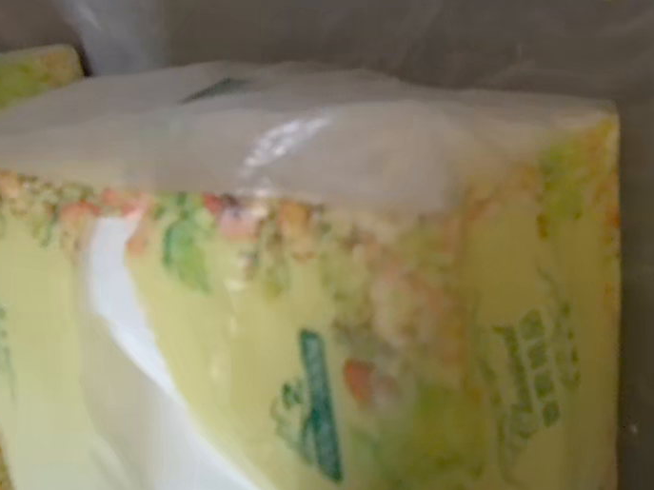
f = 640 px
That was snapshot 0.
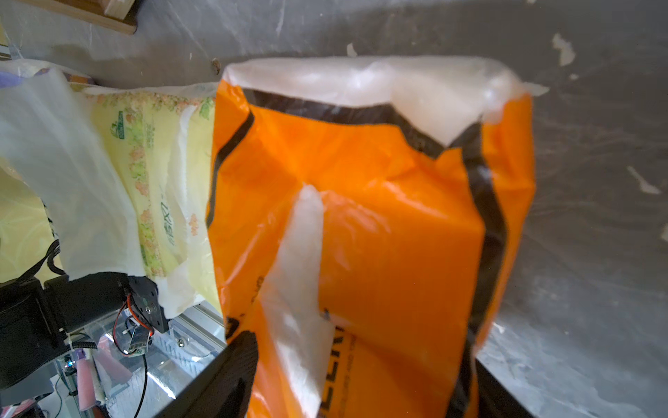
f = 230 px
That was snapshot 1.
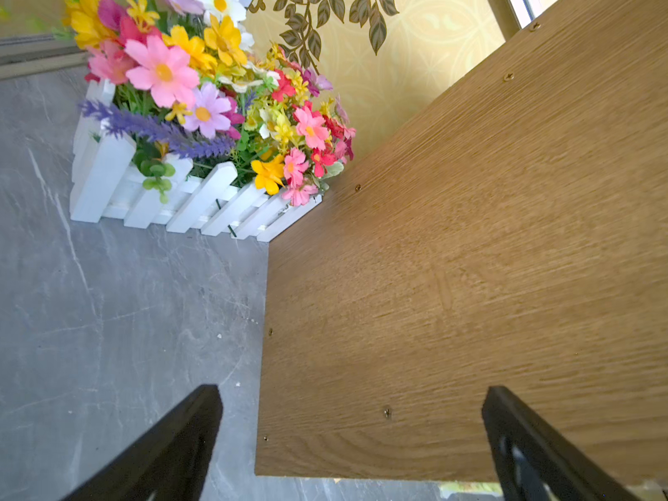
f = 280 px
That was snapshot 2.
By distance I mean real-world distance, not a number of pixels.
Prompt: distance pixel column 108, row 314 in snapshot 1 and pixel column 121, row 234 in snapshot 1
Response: The vector from pixel column 108, row 314 in snapshot 1 to pixel column 121, row 234 in snapshot 1 has a length of 209 millimeters.

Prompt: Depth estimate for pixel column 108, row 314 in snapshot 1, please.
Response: Looking through the camera, pixel column 108, row 314 in snapshot 1 is about 289 millimeters away.

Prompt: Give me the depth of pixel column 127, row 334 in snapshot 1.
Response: The camera's distance to pixel column 127, row 334 in snapshot 1 comes out to 303 millimeters.

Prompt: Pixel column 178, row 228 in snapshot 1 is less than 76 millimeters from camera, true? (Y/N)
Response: N

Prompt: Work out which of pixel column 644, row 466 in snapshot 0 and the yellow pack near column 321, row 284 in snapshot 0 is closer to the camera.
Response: Weighing pixel column 644, row 466 in snapshot 0 against the yellow pack near column 321, row 284 in snapshot 0 for camera distance, the nearer is the yellow pack near column 321, row 284 in snapshot 0.

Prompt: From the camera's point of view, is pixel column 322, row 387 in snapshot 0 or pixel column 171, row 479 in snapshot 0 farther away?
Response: Between pixel column 171, row 479 in snapshot 0 and pixel column 322, row 387 in snapshot 0, the greater distance from the camera belongs to pixel column 171, row 479 in snapshot 0.

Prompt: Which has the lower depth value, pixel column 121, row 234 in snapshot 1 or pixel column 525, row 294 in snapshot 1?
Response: In the depth comparison of pixel column 121, row 234 in snapshot 1 and pixel column 525, row 294 in snapshot 1, the closer one is pixel column 525, row 294 in snapshot 1.

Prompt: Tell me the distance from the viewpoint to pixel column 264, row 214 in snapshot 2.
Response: Pixel column 264, row 214 in snapshot 2 appears at a camera distance of 323 millimeters.

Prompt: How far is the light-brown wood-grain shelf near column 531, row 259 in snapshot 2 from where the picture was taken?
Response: The distance between the lens and the light-brown wood-grain shelf near column 531, row 259 in snapshot 2 is 156 millimeters.

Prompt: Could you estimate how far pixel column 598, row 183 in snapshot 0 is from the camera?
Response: The camera sees pixel column 598, row 183 in snapshot 0 at a depth of 76 millimeters.

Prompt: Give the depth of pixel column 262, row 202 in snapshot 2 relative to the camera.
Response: The camera sees pixel column 262, row 202 in snapshot 2 at a depth of 308 millimeters.

